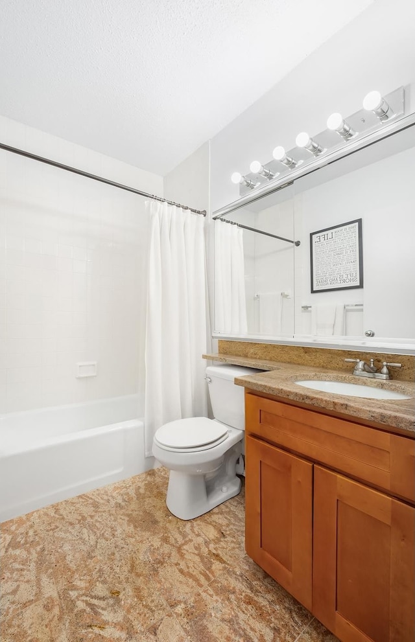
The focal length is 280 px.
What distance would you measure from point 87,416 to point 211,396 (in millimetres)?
1162

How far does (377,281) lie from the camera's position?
49.1 inches

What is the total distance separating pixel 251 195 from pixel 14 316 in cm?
189

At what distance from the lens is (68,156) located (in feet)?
7.45

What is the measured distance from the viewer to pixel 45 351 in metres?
2.15

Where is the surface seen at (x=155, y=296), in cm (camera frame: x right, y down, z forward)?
(-37, -18, 200)

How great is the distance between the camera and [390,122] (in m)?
1.21

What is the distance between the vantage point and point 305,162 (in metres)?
1.52

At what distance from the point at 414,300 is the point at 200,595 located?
4.73ft

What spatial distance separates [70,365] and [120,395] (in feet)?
1.72

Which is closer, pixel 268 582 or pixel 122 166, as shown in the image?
pixel 268 582

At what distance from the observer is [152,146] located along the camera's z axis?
2316mm

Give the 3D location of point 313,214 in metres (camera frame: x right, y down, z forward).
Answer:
(0.57, -0.58, 1.50)

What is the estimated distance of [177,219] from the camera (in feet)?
6.92

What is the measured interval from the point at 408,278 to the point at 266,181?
1.03 metres

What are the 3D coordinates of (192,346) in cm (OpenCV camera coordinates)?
(-11, 20, 218)

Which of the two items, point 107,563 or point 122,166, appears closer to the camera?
point 107,563

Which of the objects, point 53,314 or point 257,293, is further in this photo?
point 53,314

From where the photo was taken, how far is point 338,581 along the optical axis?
82 centimetres

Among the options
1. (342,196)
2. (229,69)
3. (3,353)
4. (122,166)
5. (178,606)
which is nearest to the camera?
(178,606)

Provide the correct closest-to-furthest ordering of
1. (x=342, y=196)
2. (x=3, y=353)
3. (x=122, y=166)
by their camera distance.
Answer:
(x=342, y=196), (x=3, y=353), (x=122, y=166)

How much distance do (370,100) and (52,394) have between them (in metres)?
2.64

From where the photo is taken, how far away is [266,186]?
68.3 inches
